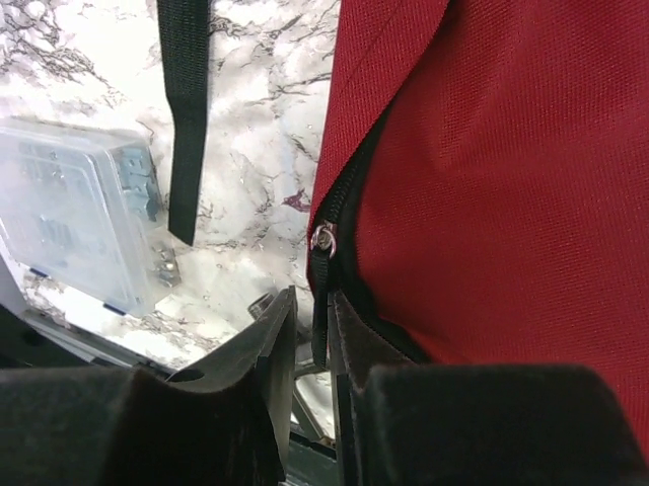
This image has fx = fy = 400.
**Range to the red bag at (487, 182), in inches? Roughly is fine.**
The red bag at (487, 182) lies at roughly 5 inches from the camera.

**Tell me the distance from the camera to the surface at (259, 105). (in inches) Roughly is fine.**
In this image, the depth of the surface at (259, 105) is roughly 9 inches.

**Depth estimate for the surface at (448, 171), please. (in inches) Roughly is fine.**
The camera is separated from the surface at (448, 171) by 6 inches.

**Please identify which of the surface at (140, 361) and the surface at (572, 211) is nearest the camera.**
Depth-wise, of the surface at (140, 361) and the surface at (572, 211), the nearer is the surface at (572, 211).

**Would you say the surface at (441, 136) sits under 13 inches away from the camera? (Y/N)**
Y

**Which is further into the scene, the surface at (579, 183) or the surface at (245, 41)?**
Of the surface at (579, 183) and the surface at (245, 41), the one farther from the camera is the surface at (245, 41).

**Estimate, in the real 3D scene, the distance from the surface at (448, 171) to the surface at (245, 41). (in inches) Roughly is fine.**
Measured in 3D, the distance from the surface at (448, 171) to the surface at (245, 41) is 5 inches.

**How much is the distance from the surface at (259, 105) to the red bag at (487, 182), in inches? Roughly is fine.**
Taking depth into account, the surface at (259, 105) and the red bag at (487, 182) are 5 inches apart.

